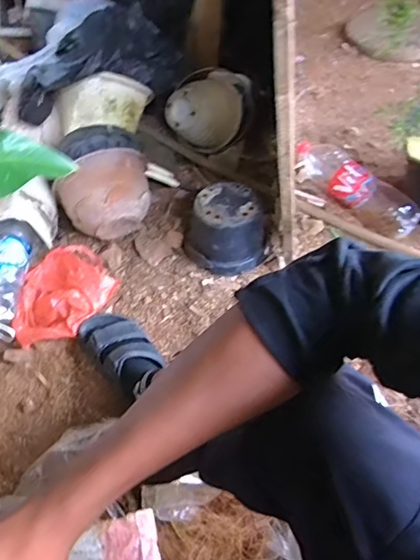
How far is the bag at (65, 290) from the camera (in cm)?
95.4
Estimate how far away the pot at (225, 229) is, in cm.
95.6
